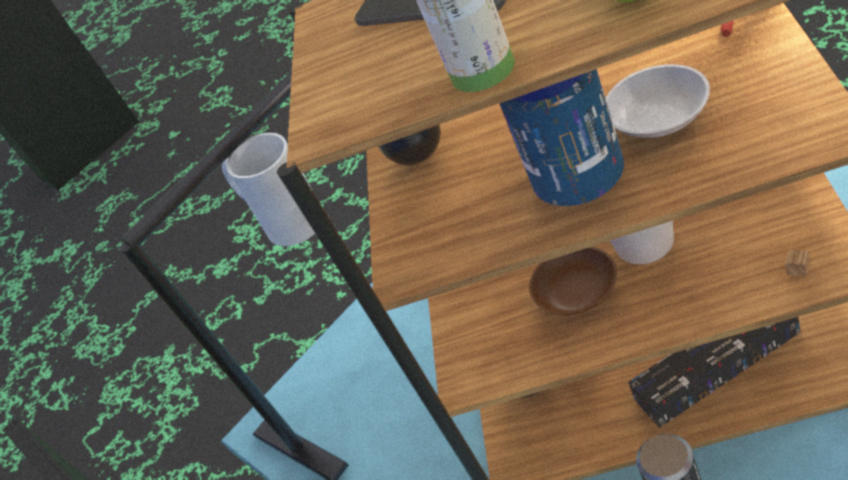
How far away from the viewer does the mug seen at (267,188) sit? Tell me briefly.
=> 100.7 cm or so.
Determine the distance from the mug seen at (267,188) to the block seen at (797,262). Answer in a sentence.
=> That's roughly 54.2 cm.
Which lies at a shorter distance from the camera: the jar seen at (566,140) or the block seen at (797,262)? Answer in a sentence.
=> The closer one is the jar.
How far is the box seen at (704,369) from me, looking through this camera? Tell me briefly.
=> Depth: 103.7 cm.
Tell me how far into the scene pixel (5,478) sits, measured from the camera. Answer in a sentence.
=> It's about 240.0 cm away.
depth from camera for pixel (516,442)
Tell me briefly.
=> Close to 110.9 cm.
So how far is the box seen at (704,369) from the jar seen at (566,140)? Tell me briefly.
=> Around 39.1 cm.
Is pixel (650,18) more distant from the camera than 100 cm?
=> Nope.
